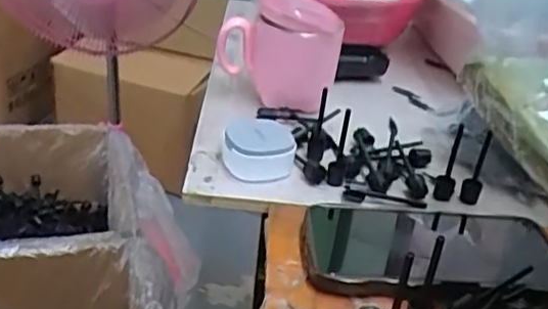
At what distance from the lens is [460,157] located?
534mm

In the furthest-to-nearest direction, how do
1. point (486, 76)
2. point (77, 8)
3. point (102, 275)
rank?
point (77, 8) → point (102, 275) → point (486, 76)

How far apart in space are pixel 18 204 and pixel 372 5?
656mm

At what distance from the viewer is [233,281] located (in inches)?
56.49

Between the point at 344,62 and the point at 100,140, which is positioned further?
the point at 100,140

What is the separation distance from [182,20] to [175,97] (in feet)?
1.082

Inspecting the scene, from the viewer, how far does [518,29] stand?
56.3 centimetres

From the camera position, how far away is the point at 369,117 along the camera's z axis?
667 millimetres

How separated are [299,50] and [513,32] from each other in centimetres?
19.5

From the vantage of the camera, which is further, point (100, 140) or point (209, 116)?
point (100, 140)

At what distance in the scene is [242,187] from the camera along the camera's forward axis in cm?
47.4

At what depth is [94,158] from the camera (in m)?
1.068

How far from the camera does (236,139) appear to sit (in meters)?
0.484

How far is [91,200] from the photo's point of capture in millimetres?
1104

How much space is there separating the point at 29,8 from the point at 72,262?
48.3 centimetres

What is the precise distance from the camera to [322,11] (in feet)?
1.820

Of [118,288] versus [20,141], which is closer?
[118,288]

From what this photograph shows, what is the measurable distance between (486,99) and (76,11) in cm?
86.5

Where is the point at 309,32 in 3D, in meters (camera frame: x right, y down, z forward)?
(0.031, -0.107, 0.550)

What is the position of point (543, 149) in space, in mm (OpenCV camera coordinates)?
(118, -2, 277)

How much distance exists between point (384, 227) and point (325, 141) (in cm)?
9.6

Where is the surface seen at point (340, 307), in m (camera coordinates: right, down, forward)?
(0.039, 0.089, 0.370)

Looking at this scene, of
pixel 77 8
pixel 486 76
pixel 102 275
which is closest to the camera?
pixel 486 76
